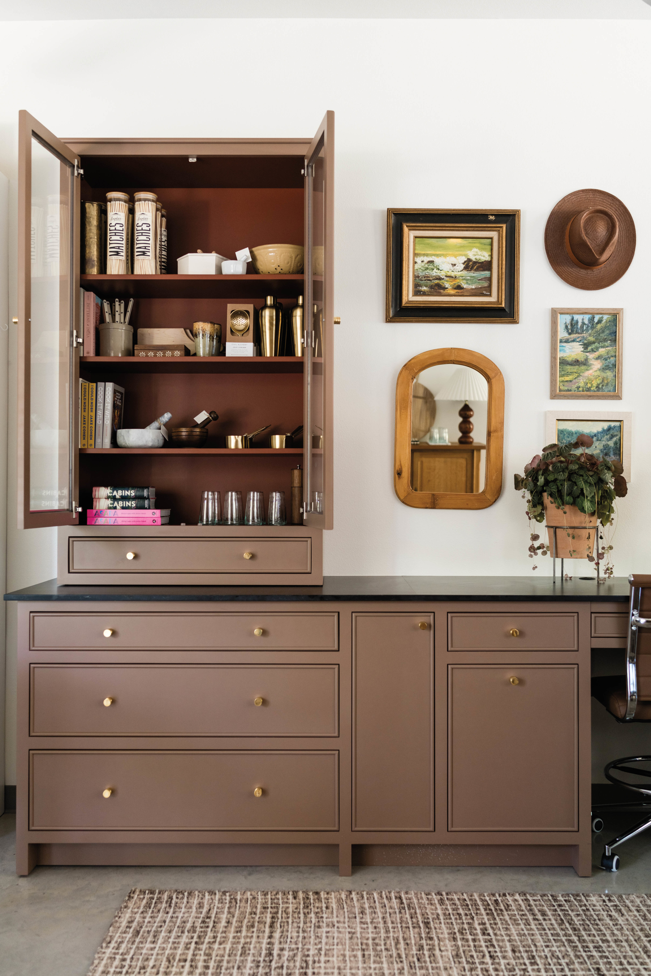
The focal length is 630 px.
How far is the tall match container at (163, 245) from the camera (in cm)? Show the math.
Endpoints: (163, 208), (163, 273)
True span ≈ 26.4 cm
Span in the image = 273 - 208 = 65 px
Distance = focal length · true span / span in the image = 630 · 26.4 / 65 = 255.9 cm
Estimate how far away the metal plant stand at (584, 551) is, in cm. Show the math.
Endpoints: (555, 525), (555, 585)
True span ≈ 24.6 cm
Span in the image = 585 - 525 = 60 px
Distance = focal length · true span / span in the image = 630 · 24.6 / 60 = 258.3 cm
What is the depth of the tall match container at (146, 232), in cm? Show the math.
Endpoints: (145, 191), (144, 274)
True span ≈ 32.9 cm
Span in the image = √((145 - 144)² + (274 - 191)²) = 83 px
Distance = focal length · true span / span in the image = 630 · 32.9 / 83 = 249.7 cm
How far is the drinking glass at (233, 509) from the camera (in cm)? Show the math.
Endpoints: (233, 491), (233, 524)
True span ≈ 13.5 cm
Span in the image = 524 - 491 = 33 px
Distance = focal length · true span / span in the image = 630 · 13.5 / 33 = 257.7 cm
